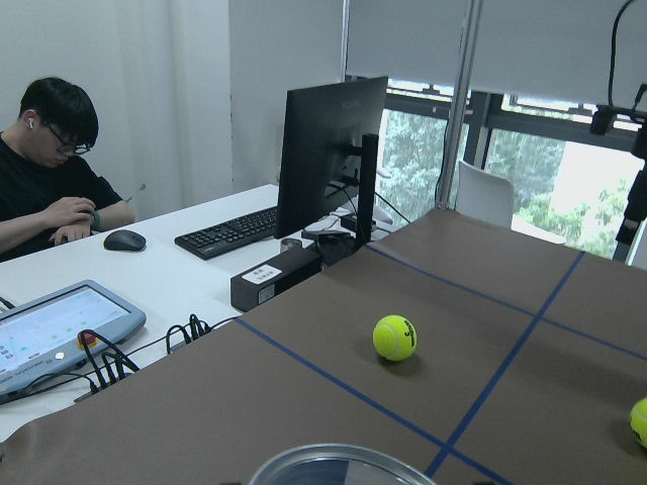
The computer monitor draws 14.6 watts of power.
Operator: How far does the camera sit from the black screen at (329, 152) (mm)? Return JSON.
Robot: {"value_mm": 1093}
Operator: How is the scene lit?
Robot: Bright indoor light with daylight from windows
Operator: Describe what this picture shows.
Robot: A person in a black top sits at a white desk with computer equipment, next to a brown surface marked with blue lines and holding tennis balls.
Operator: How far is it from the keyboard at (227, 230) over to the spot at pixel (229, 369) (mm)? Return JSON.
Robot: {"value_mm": 607}
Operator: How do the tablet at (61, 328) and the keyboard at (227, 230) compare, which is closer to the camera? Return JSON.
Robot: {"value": "tablet"}
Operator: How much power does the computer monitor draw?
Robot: 14.6 watts
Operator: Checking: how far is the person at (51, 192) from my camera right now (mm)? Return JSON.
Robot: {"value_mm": 1369}
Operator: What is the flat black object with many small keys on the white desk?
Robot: It is a computer keyboard.
